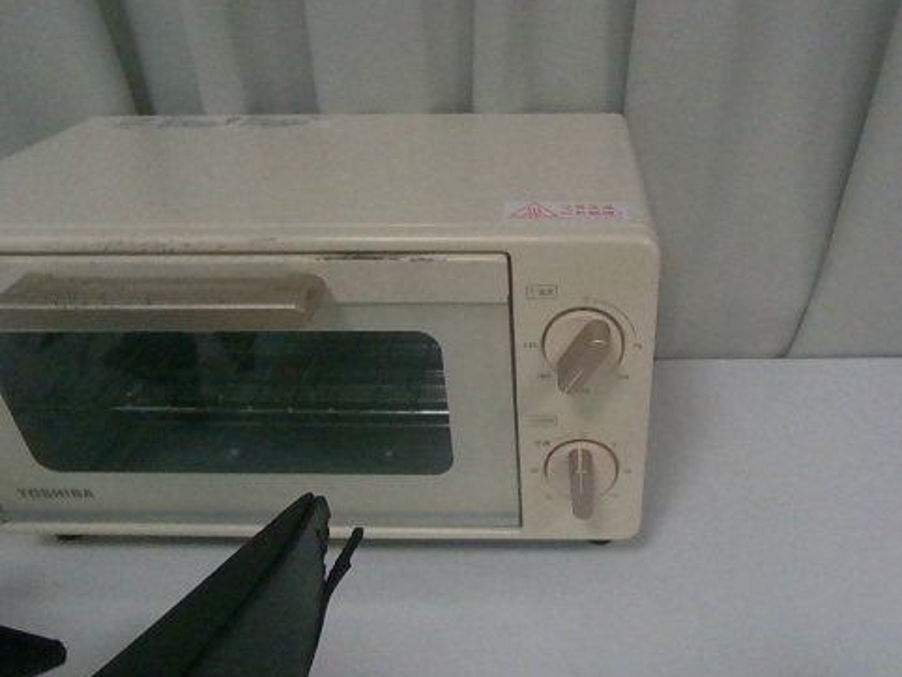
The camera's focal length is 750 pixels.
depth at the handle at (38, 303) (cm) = 30.3
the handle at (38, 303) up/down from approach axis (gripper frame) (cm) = down: 7.2
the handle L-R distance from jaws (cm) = left: 21.5
